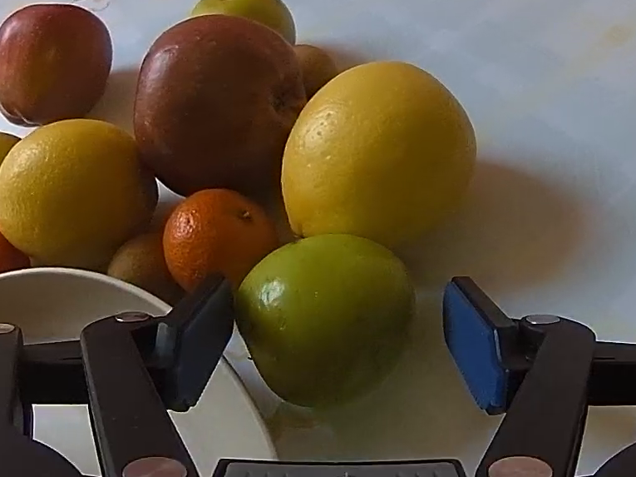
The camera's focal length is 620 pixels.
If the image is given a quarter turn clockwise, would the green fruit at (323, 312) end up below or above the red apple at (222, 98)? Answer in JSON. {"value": "below"}
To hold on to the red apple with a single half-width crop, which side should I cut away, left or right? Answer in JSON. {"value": "right"}
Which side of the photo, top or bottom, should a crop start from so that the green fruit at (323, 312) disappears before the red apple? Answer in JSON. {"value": "bottom"}
